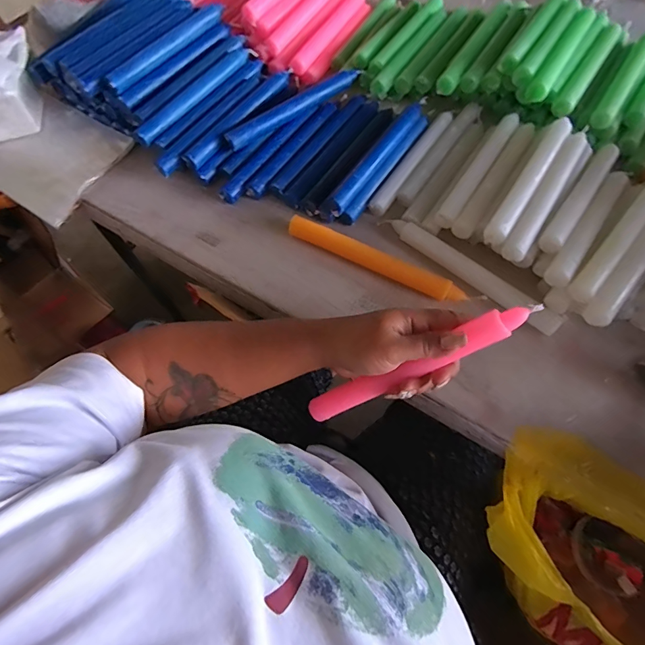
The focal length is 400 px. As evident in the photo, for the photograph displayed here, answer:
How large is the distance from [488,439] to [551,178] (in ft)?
0.943

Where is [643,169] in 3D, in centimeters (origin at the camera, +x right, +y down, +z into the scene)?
(39.2, -18.7, 49.0)

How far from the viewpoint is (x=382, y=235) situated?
47.2 centimetres

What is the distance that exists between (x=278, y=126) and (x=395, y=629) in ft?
1.736

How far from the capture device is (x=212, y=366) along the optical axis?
35.1 cm

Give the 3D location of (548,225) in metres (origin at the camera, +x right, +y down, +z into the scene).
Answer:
(0.235, -0.101, 0.417)

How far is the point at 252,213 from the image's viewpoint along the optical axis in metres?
0.495

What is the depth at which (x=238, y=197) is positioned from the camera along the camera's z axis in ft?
1.618

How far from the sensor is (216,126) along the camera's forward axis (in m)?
0.504

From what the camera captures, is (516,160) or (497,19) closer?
(516,160)

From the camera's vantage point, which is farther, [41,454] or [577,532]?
[577,532]

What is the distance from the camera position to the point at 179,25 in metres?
0.542

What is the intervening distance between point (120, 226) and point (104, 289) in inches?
39.63

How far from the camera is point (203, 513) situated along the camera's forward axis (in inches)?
8.72

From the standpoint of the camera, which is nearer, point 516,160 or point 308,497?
point 308,497

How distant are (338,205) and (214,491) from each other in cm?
32.3

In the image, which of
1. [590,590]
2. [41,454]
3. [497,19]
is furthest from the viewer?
[497,19]

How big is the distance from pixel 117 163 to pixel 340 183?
0.306m

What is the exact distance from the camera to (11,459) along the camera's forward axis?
8.73 inches

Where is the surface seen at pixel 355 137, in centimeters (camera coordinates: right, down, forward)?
(4.3, -24.0, 51.9)

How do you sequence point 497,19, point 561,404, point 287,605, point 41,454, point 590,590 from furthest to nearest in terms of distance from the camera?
1. point 497,19
2. point 590,590
3. point 561,404
4. point 41,454
5. point 287,605

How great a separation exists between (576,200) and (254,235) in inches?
14.24

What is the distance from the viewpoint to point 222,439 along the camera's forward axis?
0.278 meters
